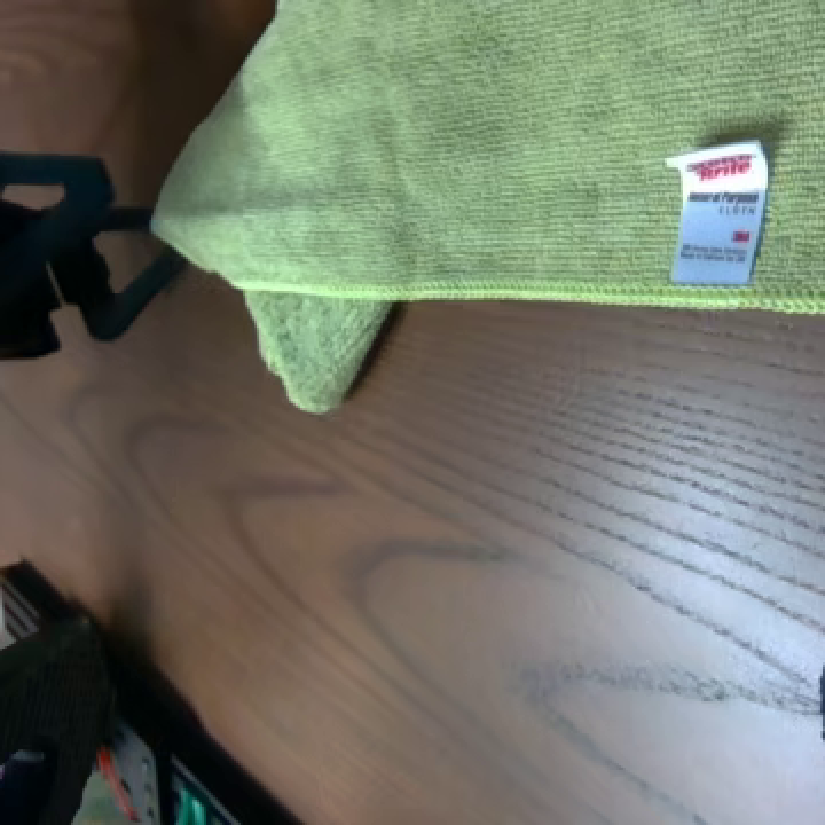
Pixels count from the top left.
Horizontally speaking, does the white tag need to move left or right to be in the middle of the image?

left

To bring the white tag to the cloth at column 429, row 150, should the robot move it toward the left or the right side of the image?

left

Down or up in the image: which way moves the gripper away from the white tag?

down

